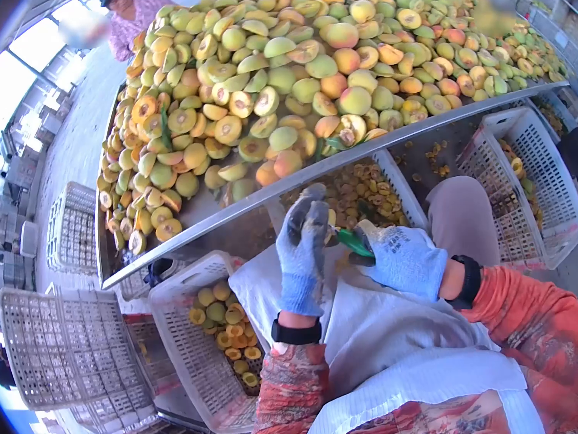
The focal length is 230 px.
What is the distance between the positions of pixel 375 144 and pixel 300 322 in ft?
1.073

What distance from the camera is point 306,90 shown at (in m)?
0.433

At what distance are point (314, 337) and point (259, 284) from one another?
0.640 ft

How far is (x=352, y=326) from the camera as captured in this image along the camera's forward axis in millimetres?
359

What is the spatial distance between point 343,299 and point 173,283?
0.538m

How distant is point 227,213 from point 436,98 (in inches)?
20.62

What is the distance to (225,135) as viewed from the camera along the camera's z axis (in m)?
0.481

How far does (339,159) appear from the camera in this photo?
0.400m

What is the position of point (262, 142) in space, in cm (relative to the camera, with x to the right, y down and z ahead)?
(-6.0, -16.2, 49.2)

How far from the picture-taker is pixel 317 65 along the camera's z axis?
0.398 m

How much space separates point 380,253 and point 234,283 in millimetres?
326

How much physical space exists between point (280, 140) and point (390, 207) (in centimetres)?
35.7

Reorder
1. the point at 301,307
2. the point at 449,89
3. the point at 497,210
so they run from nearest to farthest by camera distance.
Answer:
1. the point at 301,307
2. the point at 449,89
3. the point at 497,210

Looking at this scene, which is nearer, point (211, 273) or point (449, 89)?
point (449, 89)

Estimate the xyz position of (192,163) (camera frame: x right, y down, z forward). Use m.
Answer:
(-0.223, -0.125, 0.495)

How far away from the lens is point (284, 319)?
0.258 meters

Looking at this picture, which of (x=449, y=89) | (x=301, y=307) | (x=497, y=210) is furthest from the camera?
(x=497, y=210)

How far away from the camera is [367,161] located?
0.655m

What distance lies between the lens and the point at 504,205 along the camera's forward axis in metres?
0.509

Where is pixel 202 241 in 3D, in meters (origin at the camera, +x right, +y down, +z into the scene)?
(-0.353, 0.096, 0.897)

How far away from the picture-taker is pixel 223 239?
913 millimetres

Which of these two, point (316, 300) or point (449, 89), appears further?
point (449, 89)

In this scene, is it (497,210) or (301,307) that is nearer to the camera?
(301,307)
